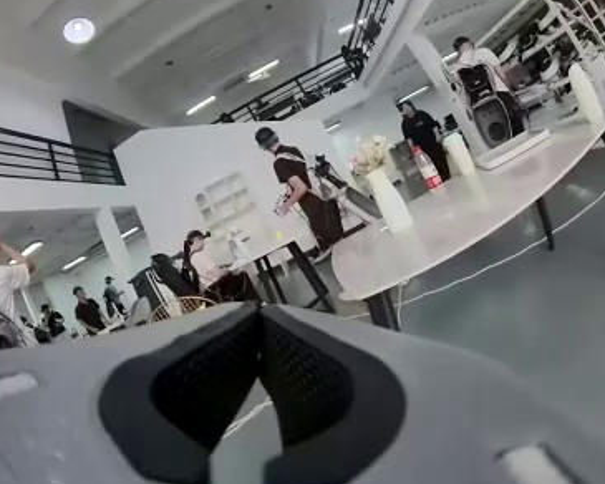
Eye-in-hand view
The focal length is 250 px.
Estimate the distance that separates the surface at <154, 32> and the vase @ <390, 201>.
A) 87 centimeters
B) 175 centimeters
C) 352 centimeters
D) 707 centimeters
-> D
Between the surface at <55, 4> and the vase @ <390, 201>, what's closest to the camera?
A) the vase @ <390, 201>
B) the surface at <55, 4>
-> A
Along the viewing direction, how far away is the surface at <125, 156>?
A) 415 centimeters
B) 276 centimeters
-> A
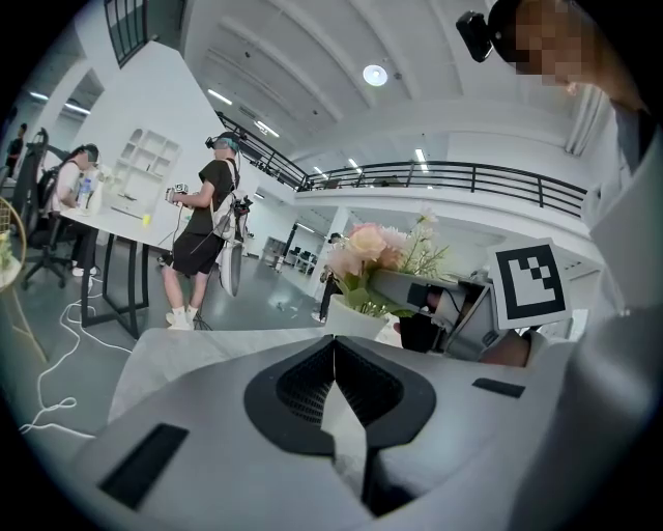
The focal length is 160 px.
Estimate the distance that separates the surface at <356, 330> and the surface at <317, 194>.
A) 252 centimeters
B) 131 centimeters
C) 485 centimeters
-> C
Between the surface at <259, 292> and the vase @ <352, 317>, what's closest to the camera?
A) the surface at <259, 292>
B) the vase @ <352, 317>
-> B
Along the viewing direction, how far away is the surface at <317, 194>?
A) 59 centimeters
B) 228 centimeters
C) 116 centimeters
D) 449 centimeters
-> D
